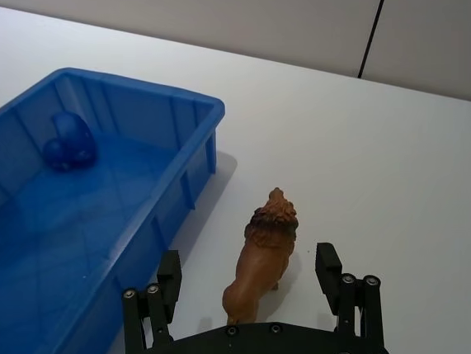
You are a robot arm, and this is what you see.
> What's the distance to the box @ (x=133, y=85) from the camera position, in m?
Close to 0.298 m.
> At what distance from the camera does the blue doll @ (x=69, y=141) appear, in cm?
Looks like 30.2 cm.
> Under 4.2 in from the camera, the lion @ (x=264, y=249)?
Nope.
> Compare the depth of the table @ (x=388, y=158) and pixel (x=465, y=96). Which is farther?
Pixel (x=465, y=96) is the farther one.
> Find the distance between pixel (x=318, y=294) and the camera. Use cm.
About 24.0 cm from the camera.
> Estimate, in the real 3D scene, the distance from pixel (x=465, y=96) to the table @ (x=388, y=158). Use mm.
That's roughly 181 mm.
